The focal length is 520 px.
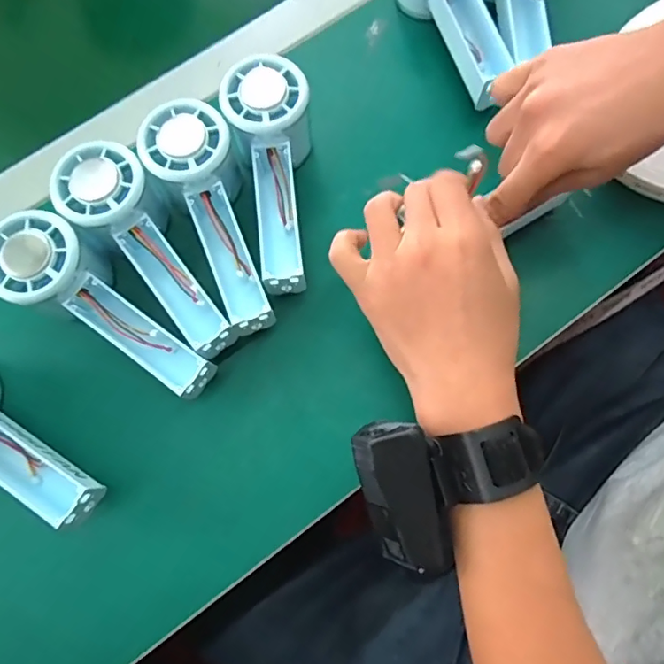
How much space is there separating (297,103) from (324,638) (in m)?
0.413

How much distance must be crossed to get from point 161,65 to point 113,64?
93 millimetres

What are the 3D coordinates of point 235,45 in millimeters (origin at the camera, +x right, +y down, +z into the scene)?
(-76, -226, 408)

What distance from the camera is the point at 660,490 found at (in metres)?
0.331

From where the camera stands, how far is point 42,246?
0.309 metres

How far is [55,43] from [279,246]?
94.1 cm

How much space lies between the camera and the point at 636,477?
365mm

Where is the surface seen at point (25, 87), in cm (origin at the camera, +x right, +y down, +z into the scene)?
(-59.4, -47.4, 100.2)

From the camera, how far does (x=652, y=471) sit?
0.357 metres

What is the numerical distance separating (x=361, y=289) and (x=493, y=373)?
8.3 cm

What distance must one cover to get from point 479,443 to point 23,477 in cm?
26.8

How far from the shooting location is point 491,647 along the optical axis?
0.247m

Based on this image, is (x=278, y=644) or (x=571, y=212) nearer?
(x=571, y=212)

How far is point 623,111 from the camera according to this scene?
266 millimetres

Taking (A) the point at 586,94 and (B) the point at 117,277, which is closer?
(A) the point at 586,94

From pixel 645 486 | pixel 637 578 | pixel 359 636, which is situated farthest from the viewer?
pixel 359 636

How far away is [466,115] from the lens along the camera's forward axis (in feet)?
1.342

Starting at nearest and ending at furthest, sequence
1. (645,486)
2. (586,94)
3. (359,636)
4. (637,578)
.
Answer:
(586,94) → (637,578) → (645,486) → (359,636)

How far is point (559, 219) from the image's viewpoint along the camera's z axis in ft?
1.221

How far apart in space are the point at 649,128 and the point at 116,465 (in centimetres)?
36.2

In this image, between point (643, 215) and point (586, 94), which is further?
point (643, 215)

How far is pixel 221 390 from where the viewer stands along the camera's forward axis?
347mm

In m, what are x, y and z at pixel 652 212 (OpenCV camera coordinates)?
(0.224, -0.084, 0.363)
